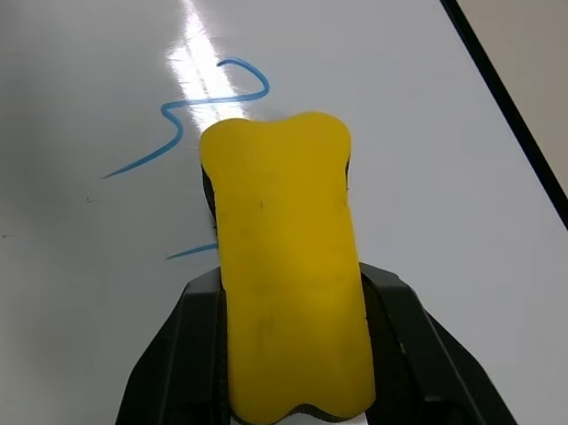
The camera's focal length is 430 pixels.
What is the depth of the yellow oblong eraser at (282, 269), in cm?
8.1
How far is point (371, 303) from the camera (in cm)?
8.0
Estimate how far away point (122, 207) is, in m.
0.129
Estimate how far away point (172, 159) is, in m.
0.132
